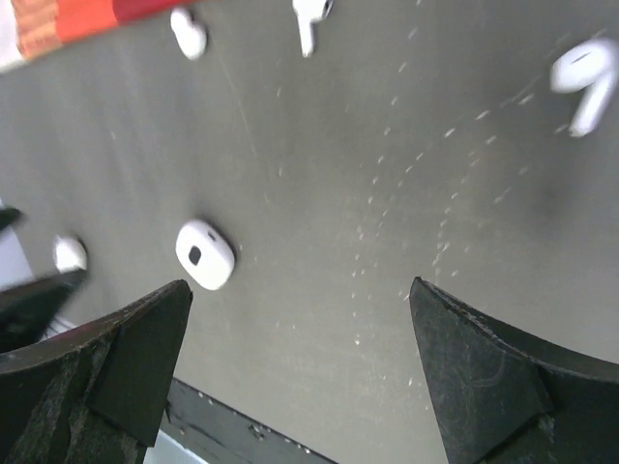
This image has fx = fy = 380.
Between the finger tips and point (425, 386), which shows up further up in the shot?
the finger tips

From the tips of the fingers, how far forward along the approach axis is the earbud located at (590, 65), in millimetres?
48mm

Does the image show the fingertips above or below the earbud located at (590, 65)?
below

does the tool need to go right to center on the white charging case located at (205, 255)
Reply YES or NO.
NO

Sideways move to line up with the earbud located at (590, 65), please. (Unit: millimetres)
102mm to the right

